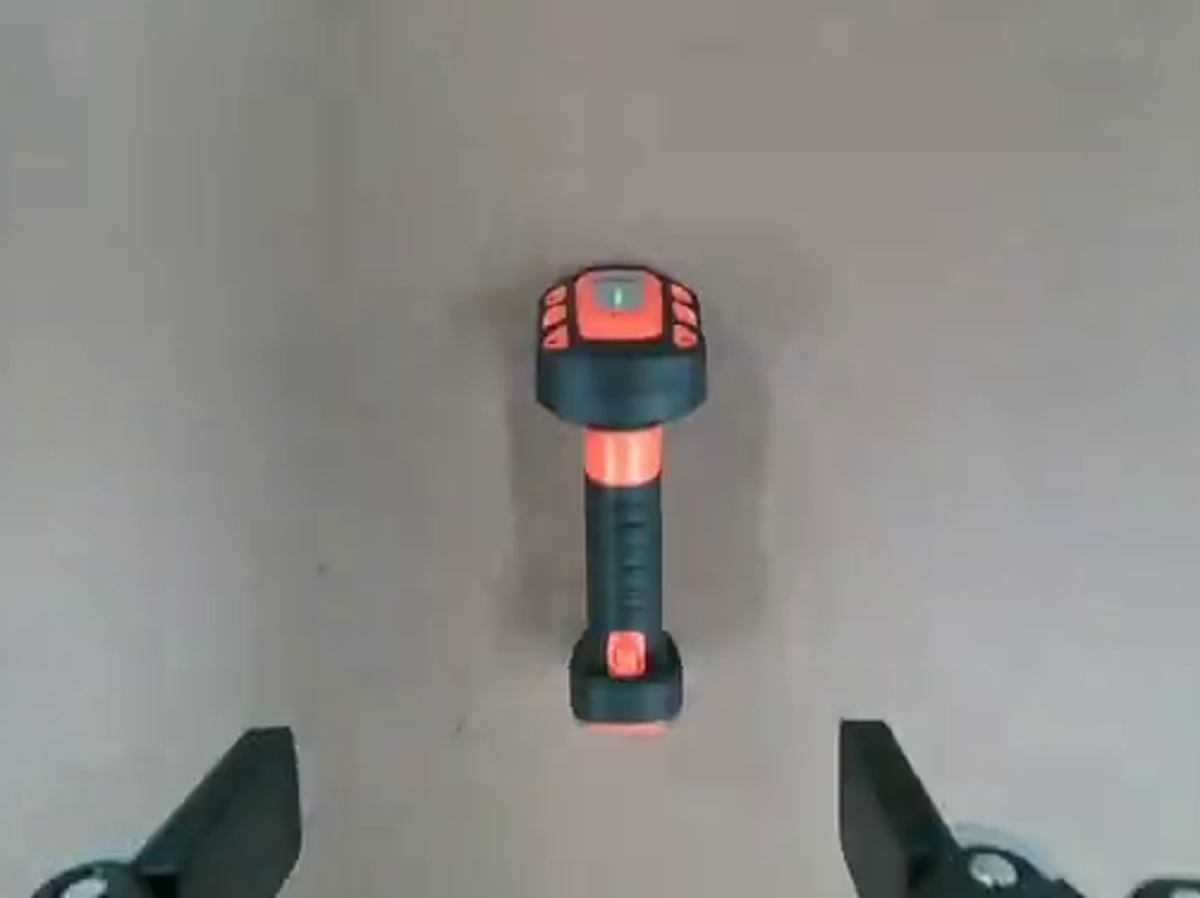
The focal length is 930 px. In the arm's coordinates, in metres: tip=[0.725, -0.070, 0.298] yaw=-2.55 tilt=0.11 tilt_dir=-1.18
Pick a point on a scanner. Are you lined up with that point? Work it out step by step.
Scanner: at (620, 486)
Spot straight below the gripper: (596, 533)
Gap right in the picture ≈ 0.010 m
Gap up in the picture ≈ 0.020 m
Picture right, in the arm's axes = (cos(yaw), sin(yaw)) = (cos(-2.55), sin(-2.55)) = (-0.830, -0.558)
Picture up, in the arm's axes = (-sin(yaw), cos(yaw)) = (0.558, -0.830)
Move = gap right × picture right + gap up × picture up = 0.010 × (-0.830, -0.558) + 0.020 × (0.558, -0.830) = (0.003, -0.022) m
Target = tip + move = (0.725, -0.070) + (0.003, -0.022) = (0.728, -0.092) m
Length of the move = √(0.003² + (-0.022)²) = 0.022 m
Lined up (within 0.02 m)? 0.022 ≥ 0.02, so no
